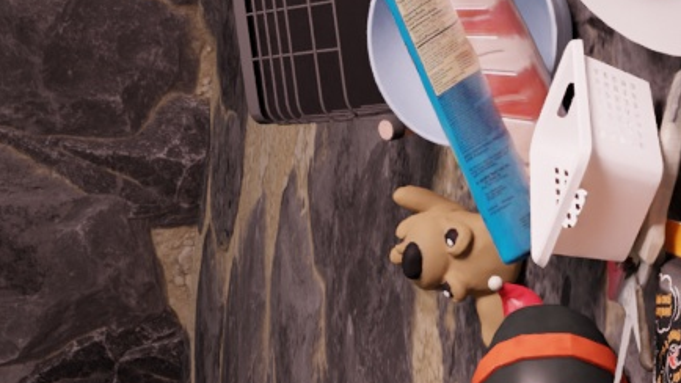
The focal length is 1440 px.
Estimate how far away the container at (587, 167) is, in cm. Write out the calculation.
Endpoints: (579, 40), (583, 258)
True size: about 12.1 cm
Size in the image = sqrt((583 - 579)^2 + (258 - 40)^2) = 218 px
Distance from the camera = focal length * true size / size in the image = 1440 * 12.1 / 218 = 79.9 cm
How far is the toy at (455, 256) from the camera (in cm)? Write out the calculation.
Endpoints: (398, 188), (488, 346)
True size: about 13.3 cm
Size in the image = sqrt((488 - 398)^2 + (346 - 188)^2) = 182 px
Distance from the camera = focal length * true size / size in the image = 1440 * 13.3 / 182 = 105.2 cm
